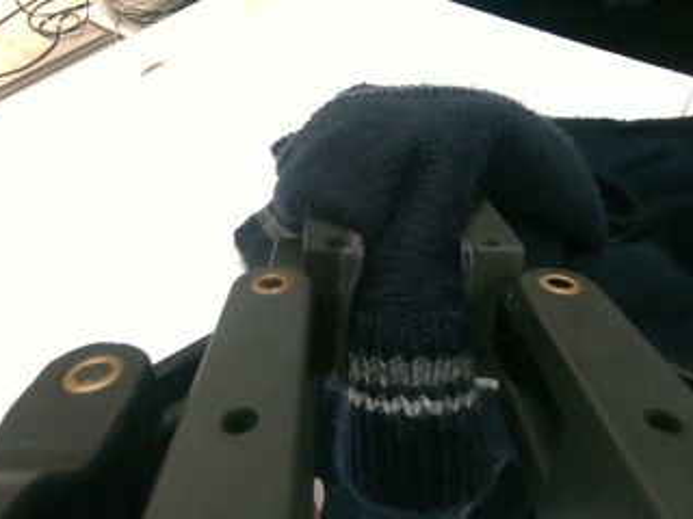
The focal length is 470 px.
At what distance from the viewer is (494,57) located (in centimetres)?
42.5

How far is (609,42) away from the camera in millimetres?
457

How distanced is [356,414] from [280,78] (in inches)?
14.52

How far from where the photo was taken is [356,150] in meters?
0.11

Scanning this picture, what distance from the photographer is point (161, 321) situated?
0.26 meters

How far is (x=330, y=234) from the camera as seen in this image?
0.10 metres

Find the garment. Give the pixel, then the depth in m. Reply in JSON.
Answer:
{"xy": [440, 139], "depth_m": 0.106}

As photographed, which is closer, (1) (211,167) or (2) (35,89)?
(1) (211,167)

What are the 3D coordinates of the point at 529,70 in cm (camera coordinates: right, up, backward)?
(16.3, 16.8, -41.2)

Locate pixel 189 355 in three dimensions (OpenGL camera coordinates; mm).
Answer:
(-27, -17, -82)

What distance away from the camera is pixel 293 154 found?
117 mm

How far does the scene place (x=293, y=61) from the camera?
42.0cm

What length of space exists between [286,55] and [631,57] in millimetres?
330

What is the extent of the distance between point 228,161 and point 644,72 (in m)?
0.37

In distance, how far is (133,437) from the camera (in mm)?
61

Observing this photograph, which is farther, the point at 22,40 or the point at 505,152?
the point at 22,40

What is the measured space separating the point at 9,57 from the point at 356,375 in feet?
6.61
